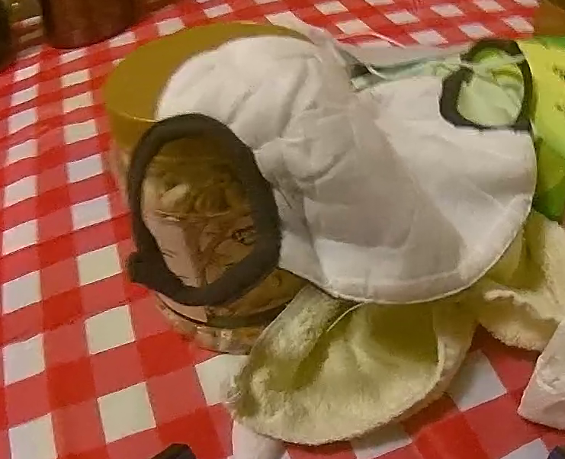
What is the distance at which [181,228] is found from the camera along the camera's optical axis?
9.08 inches

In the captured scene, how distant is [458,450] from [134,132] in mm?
190

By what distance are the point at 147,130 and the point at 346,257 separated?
85 millimetres

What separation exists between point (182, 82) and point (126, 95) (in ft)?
0.107

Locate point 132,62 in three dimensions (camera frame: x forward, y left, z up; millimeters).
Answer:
(239, 67, 75)

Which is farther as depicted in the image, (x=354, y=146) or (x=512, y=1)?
(x=512, y=1)

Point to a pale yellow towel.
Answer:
(356, 364)

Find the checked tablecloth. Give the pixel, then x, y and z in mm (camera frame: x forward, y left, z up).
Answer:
(5, 287), at (334, 179, -31)

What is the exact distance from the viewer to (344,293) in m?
0.205

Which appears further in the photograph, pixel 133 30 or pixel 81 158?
pixel 133 30

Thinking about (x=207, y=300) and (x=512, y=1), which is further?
(x=512, y=1)

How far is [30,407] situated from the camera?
0.270 metres

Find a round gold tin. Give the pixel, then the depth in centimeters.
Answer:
[205,228], 23.0 centimeters

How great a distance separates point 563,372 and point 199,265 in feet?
0.519

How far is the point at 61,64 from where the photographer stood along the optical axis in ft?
1.816

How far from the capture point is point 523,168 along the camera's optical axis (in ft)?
0.796

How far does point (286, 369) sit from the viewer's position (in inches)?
9.92

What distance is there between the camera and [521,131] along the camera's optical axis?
10.12 inches

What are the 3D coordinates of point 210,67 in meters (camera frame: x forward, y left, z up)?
(0.200, 0.027, 0.059)

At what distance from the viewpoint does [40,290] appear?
0.328 metres
